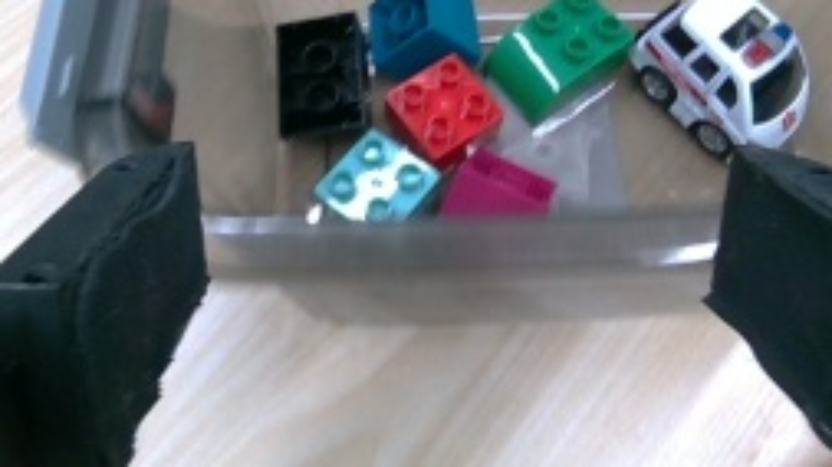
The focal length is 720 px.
1. Ignore everything else; how wide is the toy ambulance? Measure in centimeters. Digits only.
6.3
2. I'm curious how wide the green brick is. Measure in centimeters. Digits only.
4.8
3. Give me the depth of the toy ambulance. Measure in centimeters. Digits only.
24.5
4. Distance from the toy ambulance at [715, 54] to the magenta block at [498, 189]? Measure in centimeters. Digits only.
9.1
